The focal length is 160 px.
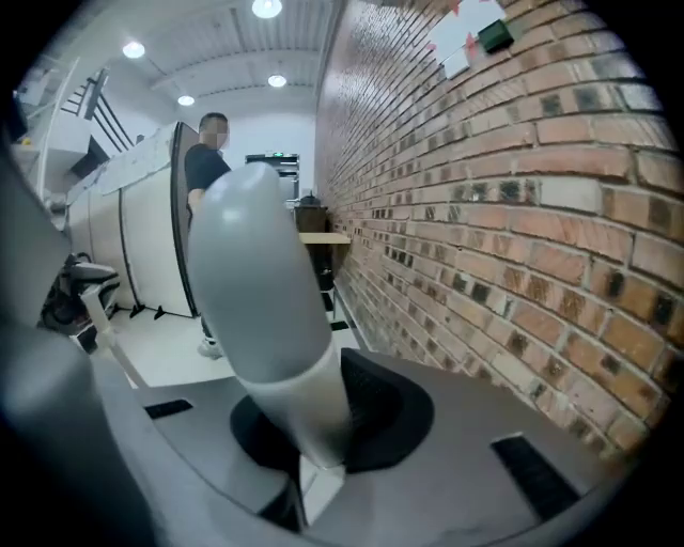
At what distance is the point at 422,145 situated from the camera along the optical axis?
43.2cm

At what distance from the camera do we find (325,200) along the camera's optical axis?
2.512m

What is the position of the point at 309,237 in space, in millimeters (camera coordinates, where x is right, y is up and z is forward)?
(-239, 276, 1326)

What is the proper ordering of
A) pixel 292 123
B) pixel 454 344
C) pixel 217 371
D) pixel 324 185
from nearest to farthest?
pixel 454 344, pixel 217 371, pixel 324 185, pixel 292 123

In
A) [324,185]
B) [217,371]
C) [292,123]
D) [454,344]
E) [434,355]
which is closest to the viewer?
[454,344]

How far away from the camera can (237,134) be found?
4.010 meters

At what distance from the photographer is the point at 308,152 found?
475.6cm

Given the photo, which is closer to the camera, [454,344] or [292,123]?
[454,344]

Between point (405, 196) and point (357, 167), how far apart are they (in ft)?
2.224

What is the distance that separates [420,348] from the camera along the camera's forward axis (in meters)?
0.509

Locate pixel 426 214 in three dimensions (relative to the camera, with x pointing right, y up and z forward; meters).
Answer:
(0.290, 0.184, 0.471)

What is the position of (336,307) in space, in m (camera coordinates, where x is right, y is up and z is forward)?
(-0.018, -0.364, 1.581)

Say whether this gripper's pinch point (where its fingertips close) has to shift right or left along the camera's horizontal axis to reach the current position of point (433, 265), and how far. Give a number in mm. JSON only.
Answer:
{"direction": "right", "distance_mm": 305}

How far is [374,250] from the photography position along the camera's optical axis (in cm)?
87.1

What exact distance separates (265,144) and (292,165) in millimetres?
1210

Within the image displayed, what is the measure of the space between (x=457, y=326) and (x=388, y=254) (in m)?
0.438

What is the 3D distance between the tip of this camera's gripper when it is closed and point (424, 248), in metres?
0.505

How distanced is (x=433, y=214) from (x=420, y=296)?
0.276 meters

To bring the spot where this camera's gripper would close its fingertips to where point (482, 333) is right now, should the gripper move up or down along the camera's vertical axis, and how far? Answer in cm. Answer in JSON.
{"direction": "down", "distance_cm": 9.6}

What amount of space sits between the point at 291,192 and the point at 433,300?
5824 millimetres

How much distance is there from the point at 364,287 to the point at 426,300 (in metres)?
0.551

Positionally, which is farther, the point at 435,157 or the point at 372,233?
the point at 372,233

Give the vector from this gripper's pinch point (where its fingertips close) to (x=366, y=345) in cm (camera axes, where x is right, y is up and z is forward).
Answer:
(18.9, -43.2, 87.2)

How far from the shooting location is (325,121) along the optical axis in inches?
93.30

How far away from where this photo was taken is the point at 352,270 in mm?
1282

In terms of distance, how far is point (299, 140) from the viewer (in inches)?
179.99
